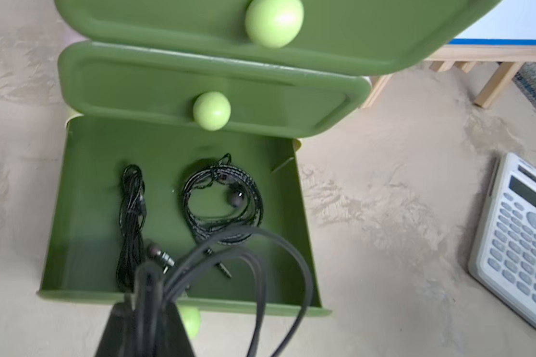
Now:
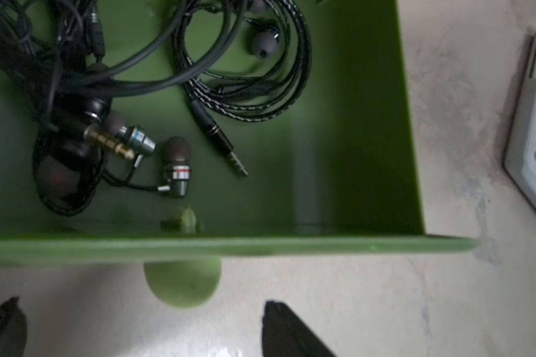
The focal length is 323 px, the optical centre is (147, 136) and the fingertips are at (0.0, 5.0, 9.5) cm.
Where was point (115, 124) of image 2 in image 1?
[155, 250]
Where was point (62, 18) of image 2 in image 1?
[130, 201]
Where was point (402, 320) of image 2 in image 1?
out of view
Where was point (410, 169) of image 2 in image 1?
[313, 272]
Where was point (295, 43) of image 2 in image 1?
[252, 199]
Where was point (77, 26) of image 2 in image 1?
[132, 204]
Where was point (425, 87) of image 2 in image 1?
[377, 212]
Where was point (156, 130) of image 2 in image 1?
[175, 253]
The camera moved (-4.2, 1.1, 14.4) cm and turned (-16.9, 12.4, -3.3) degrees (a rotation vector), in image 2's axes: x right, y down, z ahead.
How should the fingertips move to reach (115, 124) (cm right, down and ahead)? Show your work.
Match in image 1: (155, 250)
Lens distortion: small
Without the rotation = (155, 250) rotated by (16.9, -12.4, 3.3) degrees = (82, 149)
Disparity in x = 82 − 115 = -33 px
Pixels from centre = 82 − 147 = -65 px
Depth = (focal length × move right − pixels from centre × move ahead) ÷ disparity = (323 × (-4.2) − (-65) × 14.4) ÷ (-33) = (-1356.6 − (-936)) ÷ (-33) = -420.6 ÷ (-33) = 12.7 cm
Right of the camera = (x − centre x) × depth ÷ focal length = (115 − 147) × 12.7 ÷ 323 = -1.3 cm
Down from the camera = (y − centre y) × depth ÷ focal length = (124 − 136) × 12.7 ÷ 323 = -0.5 cm
Offset = (right, down, depth) − fingertips = (-1.3, -0.5, 12.7) − (0.0, 5.0, 9.5) = (-1.3, -5.5, 3.2) cm
If I closed now, would that point be between the fingertips? no
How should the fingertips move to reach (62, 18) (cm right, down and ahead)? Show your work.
Match in image 1: (130, 201)
Lens distortion: small, but non-square pixels can throw off triangulation
Depth by eye ≈ 12.1 cm
Right of the camera ≈ -3.2 cm
Down from the camera ≈ -4.1 cm
Offset = (right, down, depth) − fingertips = (-3.2, -4.1, 12.1) − (0.0, 5.0, 9.5) = (-3.2, -9.1, 2.6) cm
If I closed now, would that point be between the fingertips? no
